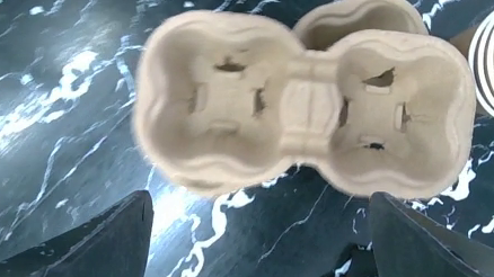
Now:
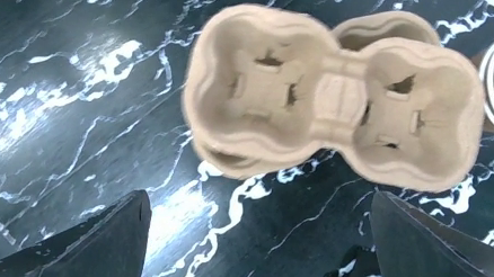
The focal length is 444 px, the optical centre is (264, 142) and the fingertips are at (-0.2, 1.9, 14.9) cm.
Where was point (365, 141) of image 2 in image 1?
[346, 143]
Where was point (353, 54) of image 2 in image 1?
[320, 55]
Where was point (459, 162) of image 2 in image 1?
[450, 163]
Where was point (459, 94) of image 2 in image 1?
[446, 84]
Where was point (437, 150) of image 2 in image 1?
[425, 148]
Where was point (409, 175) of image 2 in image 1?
[396, 183]
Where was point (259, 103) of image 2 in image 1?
[225, 114]
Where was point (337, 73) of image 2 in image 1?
[305, 78]
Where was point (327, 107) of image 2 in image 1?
[296, 119]
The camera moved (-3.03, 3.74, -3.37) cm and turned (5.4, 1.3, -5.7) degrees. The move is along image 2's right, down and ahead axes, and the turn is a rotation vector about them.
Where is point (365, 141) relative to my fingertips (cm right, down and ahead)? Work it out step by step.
Match in image 1: (346, 143)
Lens distortion: small
Without the rotation = (346, 143) rotated by (-5.4, -1.3, 5.7) degrees = (333, 193)
Shift in y = 193 − 141 = 52 px
Pixels from centre = 193 − 142 = 51 px
Depth = (focal length × move down − pixels from centre × move ahead) ÷ shift = (444 × 3.74 − 51 × (-3.37)) ÷ 52 = (1660.56 − (-171.87)) ÷ 52 = 1832.43 ÷ 52 = 35.2 cm
Right of the camera = (x − centre x) × depth ÷ focal length = (365 − 264) × 35.2 ÷ 444 = 8.0 cm
Down from the camera = (y − centre y) × depth ÷ focal length = (141 − 142) × 35.2 ÷ 444 = -0.1 cm
From the fingertips = (right, down, depth) − fingertips = (8.0, -0.1, 35.2) − (-0.2, 1.9, 14.9) = (8.2, -2.0, 20.3) cm
Between the fingers? no
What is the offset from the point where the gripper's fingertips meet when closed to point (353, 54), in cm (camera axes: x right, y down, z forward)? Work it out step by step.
Match in image 1: (320, 55)
Lens distortion: small
Without the rotation = (320, 55) rotated by (-5.4, -1.3, 5.7) degrees = (315, 103)
Shift in y = 103 − 54 = 49 px
Pixels from centre = 103 − 142 = -39 px
Depth = (focal length × move down − pixels from centre × move ahead) ÷ shift = (444 × 3.74 − (-39) × (-3.37)) ÷ 49 = (1660.56 − 131.43) ÷ 49 = 1529.13 ÷ 49 = 31.2 cm
Right of the camera = (x − centre x) × depth ÷ focal length = (353 − 264) × 31.2 ÷ 444 = 6.3 cm
Down from the camera = (y − centre y) × depth ÷ focal length = (54 − 142) × 31.2 ÷ 444 = -6.2 cm
From the fingertips = (right, down, depth) − fingertips = (6.3, -6.2, 31.2) − (-0.2, 1.9, 14.9) = (6.5, -8.1, 16.3) cm
Between the fingers? no
